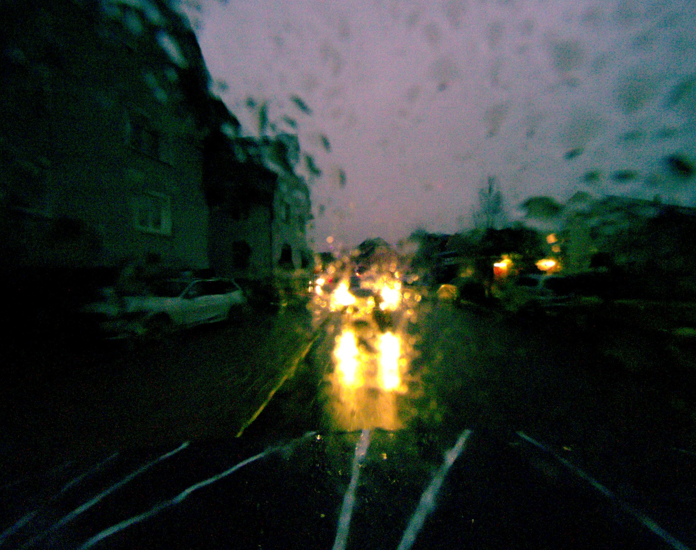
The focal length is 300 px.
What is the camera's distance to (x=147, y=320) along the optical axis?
21.7 feet

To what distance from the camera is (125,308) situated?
6866 mm

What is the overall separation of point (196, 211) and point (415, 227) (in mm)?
22378

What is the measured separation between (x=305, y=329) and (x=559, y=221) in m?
34.2

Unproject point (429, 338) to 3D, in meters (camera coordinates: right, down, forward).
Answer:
(2.22, 1.71, 7.92)

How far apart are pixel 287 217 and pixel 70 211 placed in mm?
13538

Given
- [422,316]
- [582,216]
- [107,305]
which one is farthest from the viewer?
[582,216]

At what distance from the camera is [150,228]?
31.5ft

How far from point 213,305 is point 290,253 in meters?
12.0

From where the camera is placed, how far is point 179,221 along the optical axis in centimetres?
1048

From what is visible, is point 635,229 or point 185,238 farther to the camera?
point 635,229

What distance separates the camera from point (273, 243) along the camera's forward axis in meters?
17.5

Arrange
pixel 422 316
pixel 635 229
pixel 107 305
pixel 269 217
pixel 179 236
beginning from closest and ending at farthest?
pixel 107 305
pixel 179 236
pixel 422 316
pixel 269 217
pixel 635 229

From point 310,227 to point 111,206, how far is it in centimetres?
1785

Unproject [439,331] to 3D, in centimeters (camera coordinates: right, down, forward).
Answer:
(283, 173, 902)

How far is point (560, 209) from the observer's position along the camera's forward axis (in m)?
31.5

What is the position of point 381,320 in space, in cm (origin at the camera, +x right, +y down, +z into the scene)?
(127, 170, 1096)

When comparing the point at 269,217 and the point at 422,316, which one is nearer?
the point at 422,316

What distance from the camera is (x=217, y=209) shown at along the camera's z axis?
1799cm

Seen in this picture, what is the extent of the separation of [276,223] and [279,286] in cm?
367

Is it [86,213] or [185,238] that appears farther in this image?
[185,238]

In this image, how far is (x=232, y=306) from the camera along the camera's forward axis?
9.46 m

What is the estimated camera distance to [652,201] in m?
33.2
